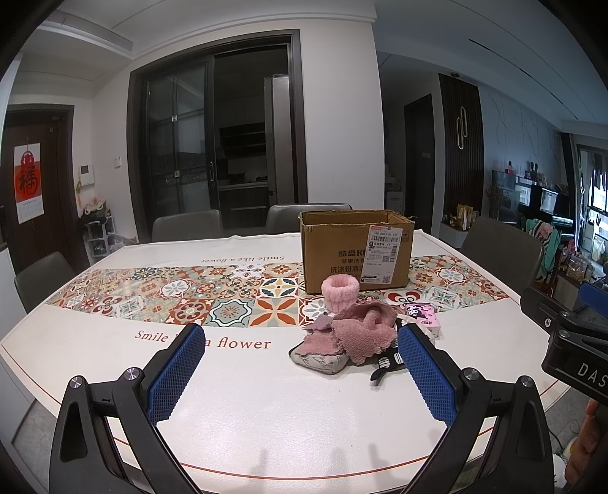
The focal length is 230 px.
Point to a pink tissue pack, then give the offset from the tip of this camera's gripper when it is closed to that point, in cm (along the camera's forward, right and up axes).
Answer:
(424, 317), offset (21.1, 20.4, -6.3)

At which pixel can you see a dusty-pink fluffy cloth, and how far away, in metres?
[361,328], 0.285 metres

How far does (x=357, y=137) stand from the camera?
1.491 meters

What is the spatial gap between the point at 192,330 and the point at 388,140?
14.035 feet

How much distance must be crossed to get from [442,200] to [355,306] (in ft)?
9.044

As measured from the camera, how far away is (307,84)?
133.7 centimetres

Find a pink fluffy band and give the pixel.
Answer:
(339, 293)

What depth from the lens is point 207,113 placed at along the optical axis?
147.8 cm

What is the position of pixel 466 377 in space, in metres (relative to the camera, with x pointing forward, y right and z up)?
(0.061, 0.060, -0.043)

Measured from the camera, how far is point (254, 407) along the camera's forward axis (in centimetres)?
24.0

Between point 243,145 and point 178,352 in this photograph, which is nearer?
point 178,352

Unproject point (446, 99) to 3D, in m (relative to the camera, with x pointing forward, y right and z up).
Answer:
(1.875, 1.708, 1.876)

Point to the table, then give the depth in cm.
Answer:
(247, 398), 25.2 cm

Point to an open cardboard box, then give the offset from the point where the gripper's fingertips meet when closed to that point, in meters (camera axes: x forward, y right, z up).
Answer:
(355,250), offset (0.318, 0.106, 0.050)

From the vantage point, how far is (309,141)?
150.8 centimetres

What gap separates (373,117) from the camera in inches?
56.09

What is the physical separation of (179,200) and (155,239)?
0.989 m

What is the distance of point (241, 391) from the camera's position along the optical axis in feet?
0.864

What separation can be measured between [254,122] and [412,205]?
9.196 ft

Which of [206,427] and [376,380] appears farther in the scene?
[376,380]

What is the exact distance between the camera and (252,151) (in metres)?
3.481

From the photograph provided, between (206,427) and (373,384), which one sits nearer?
(206,427)

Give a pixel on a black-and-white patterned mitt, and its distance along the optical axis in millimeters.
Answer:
[389, 360], 279 millimeters
